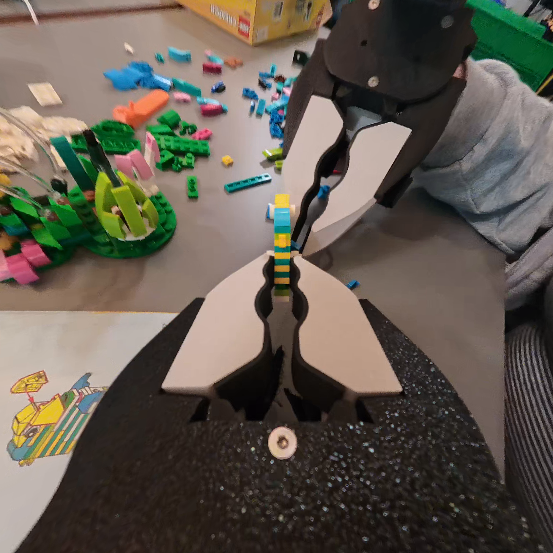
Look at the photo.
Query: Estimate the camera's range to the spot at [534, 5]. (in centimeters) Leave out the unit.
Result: 251.4
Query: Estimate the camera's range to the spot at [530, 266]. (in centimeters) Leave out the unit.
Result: 24.1
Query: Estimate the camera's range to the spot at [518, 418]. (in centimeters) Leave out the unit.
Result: 18.8
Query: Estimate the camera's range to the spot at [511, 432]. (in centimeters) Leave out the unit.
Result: 18.7
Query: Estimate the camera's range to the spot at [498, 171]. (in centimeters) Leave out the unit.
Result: 22.4
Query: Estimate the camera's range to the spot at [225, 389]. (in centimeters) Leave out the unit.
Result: 6.5
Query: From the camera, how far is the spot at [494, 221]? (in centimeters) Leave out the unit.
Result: 26.1
